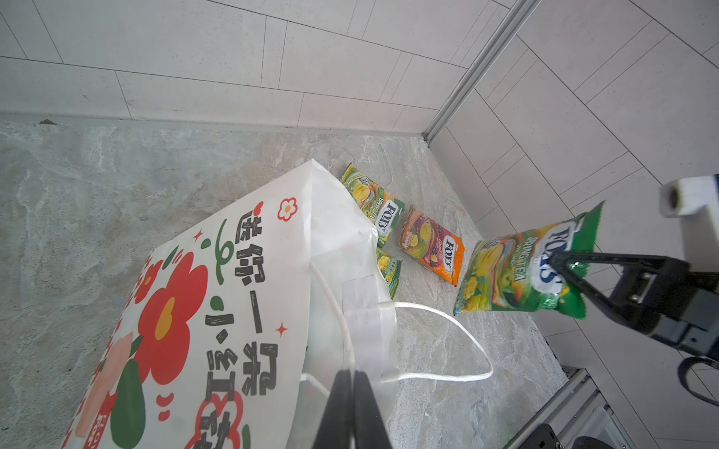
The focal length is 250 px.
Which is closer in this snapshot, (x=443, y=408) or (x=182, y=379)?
(x=182, y=379)

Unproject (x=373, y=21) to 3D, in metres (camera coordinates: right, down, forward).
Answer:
(0.049, -0.400, 0.496)

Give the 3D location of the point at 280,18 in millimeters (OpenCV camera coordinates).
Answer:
(-120, -357, 436)

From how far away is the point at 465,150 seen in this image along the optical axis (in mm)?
746

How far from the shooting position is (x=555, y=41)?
537 mm

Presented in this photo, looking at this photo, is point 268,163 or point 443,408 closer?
point 443,408

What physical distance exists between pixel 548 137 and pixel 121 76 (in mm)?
857

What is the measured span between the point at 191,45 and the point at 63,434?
0.523 m

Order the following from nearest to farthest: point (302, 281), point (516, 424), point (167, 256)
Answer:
point (302, 281)
point (167, 256)
point (516, 424)

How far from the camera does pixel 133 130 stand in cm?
44.7

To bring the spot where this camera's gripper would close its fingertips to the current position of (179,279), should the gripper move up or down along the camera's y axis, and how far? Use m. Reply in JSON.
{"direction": "up", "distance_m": 0.019}

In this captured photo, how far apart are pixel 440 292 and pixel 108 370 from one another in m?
0.518

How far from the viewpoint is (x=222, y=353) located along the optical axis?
0.499 feet

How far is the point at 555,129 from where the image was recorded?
56.1 centimetres

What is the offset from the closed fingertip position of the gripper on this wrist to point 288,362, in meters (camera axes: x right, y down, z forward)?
(-0.030, 0.009, 0.034)

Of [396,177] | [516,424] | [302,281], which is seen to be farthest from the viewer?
[396,177]

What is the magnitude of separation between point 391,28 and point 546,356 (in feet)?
2.469

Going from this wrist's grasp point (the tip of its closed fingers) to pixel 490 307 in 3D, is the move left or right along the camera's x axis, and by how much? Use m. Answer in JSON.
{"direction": "right", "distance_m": 0.202}

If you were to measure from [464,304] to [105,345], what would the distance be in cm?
49.5

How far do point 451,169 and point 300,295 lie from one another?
0.775m

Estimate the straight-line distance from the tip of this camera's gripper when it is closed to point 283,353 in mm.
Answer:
51

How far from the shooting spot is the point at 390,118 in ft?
2.406

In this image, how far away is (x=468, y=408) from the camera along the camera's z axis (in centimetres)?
44.1

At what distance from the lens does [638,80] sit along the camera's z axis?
0.453m

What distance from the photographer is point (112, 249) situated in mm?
354

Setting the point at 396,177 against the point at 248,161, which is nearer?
the point at 248,161

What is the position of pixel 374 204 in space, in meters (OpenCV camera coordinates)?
(0.057, -0.067, 0.557)
